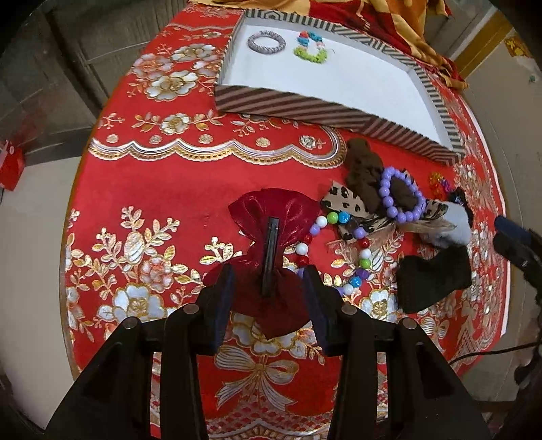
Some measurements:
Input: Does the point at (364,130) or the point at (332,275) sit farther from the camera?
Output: the point at (364,130)
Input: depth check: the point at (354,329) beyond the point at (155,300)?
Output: no
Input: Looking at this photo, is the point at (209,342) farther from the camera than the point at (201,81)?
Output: no
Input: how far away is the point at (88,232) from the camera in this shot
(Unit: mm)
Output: 135 millimeters
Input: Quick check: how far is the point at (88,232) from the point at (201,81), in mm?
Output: 197 millimeters
